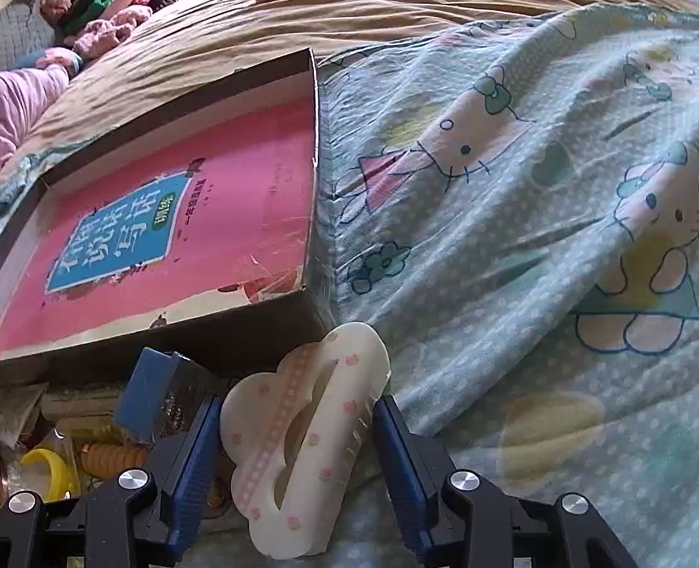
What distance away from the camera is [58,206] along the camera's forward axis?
1.017 feet

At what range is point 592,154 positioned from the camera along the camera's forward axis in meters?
0.16

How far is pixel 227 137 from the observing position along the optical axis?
26.7cm

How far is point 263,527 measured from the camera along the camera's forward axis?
90mm

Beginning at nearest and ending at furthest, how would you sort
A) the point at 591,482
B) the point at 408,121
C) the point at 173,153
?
the point at 591,482 → the point at 408,121 → the point at 173,153

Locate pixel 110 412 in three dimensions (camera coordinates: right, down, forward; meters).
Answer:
(-0.097, 0.052, 0.131)

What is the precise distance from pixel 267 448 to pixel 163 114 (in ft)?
0.94

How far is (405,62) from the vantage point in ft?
0.85

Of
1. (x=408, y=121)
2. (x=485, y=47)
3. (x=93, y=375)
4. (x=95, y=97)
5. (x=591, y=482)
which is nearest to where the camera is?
(x=591, y=482)

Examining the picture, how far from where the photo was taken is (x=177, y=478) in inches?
2.87

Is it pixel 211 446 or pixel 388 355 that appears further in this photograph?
pixel 388 355

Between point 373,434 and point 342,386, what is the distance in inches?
0.69

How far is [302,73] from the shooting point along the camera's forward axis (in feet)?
0.86

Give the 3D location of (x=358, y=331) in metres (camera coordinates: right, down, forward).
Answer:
(0.003, 0.015, 0.122)

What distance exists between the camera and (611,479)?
0.09m

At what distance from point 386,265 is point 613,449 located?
115 millimetres

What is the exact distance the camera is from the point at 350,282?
0.16 m

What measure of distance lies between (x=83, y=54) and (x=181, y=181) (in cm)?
146.1

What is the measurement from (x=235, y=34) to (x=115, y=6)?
5.040ft

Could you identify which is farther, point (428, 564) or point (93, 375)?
point (93, 375)

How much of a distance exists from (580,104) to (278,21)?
18.42 inches

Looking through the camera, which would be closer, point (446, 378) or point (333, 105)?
point (446, 378)

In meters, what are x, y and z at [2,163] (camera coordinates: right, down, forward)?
(-0.825, -0.321, 0.628)
